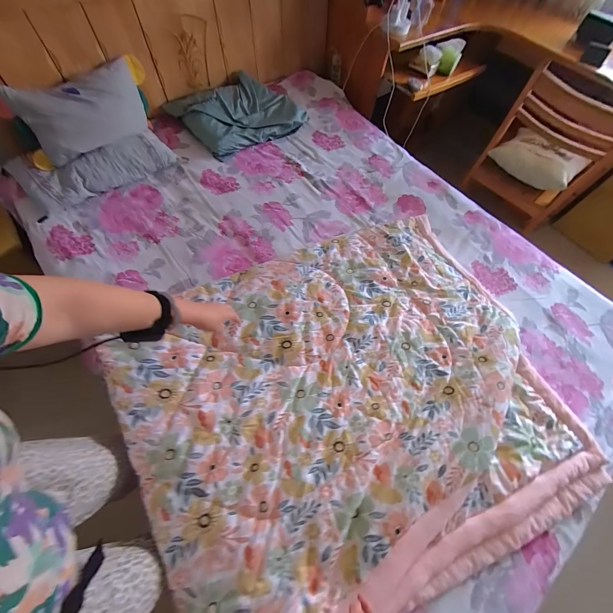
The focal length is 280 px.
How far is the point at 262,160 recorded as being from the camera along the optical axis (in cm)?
115.3

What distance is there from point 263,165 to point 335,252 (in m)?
0.54

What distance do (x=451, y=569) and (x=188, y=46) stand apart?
1.76 m

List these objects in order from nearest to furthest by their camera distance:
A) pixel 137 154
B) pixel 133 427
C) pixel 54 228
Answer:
pixel 133 427, pixel 54 228, pixel 137 154

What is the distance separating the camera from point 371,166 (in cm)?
116.5

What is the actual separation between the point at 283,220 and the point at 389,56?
0.95 metres

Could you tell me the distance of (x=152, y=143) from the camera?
104.4cm

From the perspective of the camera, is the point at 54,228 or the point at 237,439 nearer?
the point at 237,439

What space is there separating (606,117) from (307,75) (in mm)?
1210

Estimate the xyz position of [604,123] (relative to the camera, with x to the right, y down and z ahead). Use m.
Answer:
(1.127, -0.691, 1.055)

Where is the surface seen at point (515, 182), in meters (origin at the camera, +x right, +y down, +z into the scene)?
(1.066, -0.634, 1.421)

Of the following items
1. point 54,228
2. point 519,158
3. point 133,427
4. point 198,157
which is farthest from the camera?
point 519,158

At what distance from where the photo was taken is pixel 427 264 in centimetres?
90.7

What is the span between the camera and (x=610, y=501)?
4.447 feet

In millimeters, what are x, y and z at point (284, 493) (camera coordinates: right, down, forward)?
(-48, 415, 621)

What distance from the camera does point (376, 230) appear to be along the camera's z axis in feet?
3.16

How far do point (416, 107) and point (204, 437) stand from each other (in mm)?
1664

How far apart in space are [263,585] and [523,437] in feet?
2.30

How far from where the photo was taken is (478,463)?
641 millimetres

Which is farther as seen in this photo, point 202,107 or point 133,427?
point 202,107

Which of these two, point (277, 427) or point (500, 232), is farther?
point (500, 232)

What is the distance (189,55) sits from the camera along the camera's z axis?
1.08 m

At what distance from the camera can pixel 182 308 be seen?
1.728 ft
